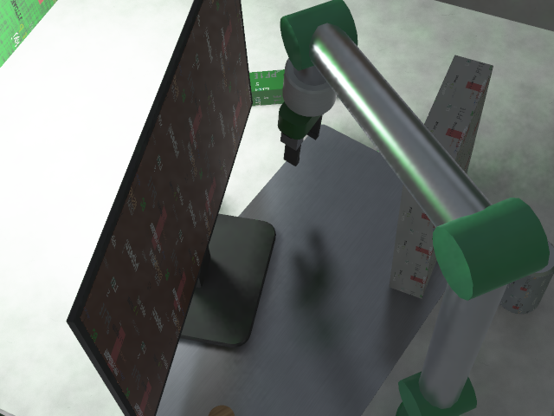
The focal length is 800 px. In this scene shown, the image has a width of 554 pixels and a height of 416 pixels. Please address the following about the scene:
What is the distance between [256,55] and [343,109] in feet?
0.682

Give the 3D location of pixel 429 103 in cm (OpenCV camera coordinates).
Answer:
(27.0, -18.4, 142.2)

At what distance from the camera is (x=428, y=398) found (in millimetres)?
946

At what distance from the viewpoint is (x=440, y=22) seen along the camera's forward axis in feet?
5.021

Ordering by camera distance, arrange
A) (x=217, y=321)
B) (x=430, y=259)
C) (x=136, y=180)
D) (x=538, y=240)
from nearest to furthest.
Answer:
(x=538, y=240)
(x=136, y=180)
(x=430, y=259)
(x=217, y=321)

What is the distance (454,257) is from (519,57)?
2.996 ft

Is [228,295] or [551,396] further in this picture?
[228,295]

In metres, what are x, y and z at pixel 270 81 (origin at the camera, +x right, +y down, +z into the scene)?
(-0.011, -0.223, 1.418)

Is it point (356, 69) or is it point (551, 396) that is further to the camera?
point (551, 396)

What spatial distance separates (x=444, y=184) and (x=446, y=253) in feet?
0.219

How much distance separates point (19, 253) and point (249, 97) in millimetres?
448

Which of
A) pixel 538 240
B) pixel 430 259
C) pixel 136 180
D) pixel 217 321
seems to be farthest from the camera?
pixel 217 321

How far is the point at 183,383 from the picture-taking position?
115.6cm

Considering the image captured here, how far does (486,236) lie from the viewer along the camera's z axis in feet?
2.144

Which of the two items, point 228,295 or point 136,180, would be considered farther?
point 228,295

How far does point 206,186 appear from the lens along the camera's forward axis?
1.123m

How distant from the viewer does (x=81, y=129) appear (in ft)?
4.694

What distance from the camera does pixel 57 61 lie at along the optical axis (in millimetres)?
1527

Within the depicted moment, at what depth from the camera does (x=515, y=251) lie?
65.3cm

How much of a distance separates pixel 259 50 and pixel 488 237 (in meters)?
0.942

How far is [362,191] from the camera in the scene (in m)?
1.323

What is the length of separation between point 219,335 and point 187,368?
0.066m

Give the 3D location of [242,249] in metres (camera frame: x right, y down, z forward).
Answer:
(-0.054, 0.065, 1.263)
